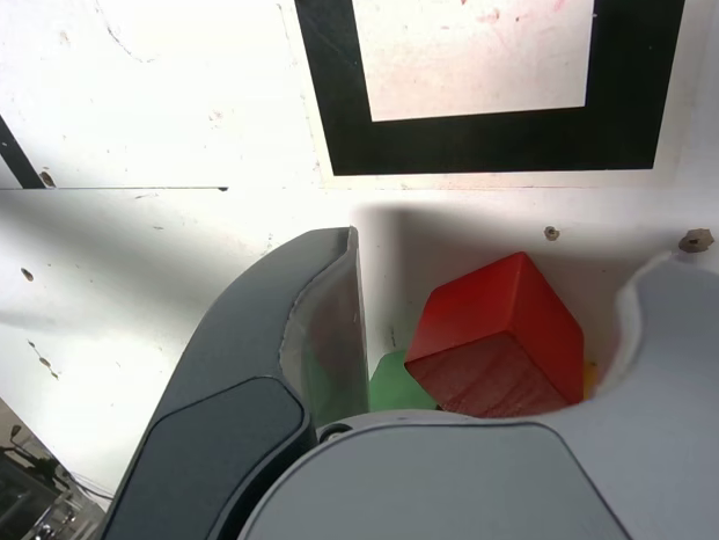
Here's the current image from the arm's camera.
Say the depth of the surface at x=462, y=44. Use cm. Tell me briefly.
The camera sees the surface at x=462, y=44 at a depth of 12.4 centimeters.
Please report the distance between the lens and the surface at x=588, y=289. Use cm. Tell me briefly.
The estimated depth of the surface at x=588, y=289 from the camera is 15.2 centimeters.
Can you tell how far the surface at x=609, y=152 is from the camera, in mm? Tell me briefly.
The surface at x=609, y=152 is at a depth of 125 millimeters.
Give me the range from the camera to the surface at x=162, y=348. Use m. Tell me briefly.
From the lens, the surface at x=162, y=348 is about 0.284 meters away.
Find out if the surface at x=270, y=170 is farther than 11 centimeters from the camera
Yes.
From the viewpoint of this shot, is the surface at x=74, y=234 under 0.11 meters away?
No.
